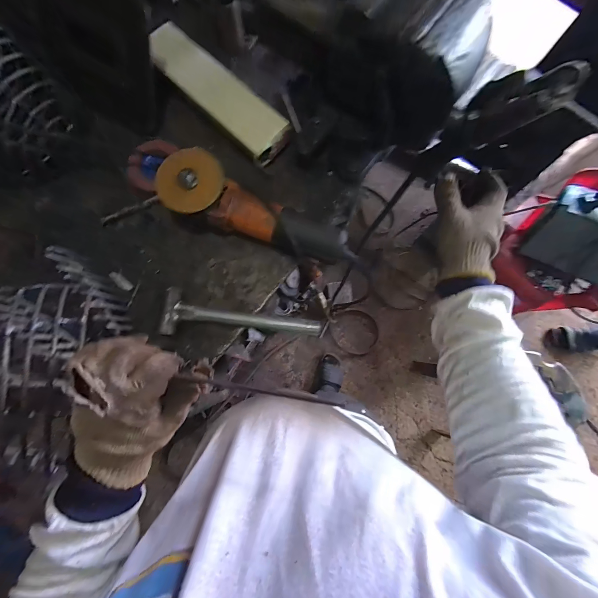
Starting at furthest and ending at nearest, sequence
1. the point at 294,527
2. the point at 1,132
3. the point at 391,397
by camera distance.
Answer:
the point at 391,397
the point at 1,132
the point at 294,527

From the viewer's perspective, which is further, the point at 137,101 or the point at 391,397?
the point at 391,397

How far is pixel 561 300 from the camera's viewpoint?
1.162 metres

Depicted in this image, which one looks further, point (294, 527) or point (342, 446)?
point (342, 446)

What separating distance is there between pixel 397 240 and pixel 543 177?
0.759 m

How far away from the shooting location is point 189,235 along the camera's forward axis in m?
0.481

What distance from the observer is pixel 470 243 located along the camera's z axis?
346 mm

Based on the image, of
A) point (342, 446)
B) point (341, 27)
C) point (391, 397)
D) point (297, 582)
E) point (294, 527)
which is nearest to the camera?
point (297, 582)

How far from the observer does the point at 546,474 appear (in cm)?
23.2

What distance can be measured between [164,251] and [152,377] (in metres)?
0.297

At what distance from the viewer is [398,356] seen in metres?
1.323

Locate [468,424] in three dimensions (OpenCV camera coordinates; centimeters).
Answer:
(18.0, 13.4, 30.7)

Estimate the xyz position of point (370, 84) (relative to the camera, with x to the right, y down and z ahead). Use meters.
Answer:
(0.097, -0.290, 0.389)

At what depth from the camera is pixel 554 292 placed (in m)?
1.159

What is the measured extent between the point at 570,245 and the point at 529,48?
62.1 cm

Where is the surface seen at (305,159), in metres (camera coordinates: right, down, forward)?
(0.011, -0.224, 0.464)

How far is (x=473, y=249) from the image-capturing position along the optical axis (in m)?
0.347

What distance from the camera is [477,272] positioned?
1.110 feet

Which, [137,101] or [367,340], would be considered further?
[367,340]

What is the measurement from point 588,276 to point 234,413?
4.181 ft

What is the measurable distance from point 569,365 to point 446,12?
5.186 ft

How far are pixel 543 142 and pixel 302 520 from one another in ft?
4.837

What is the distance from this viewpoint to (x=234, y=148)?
0.492 m
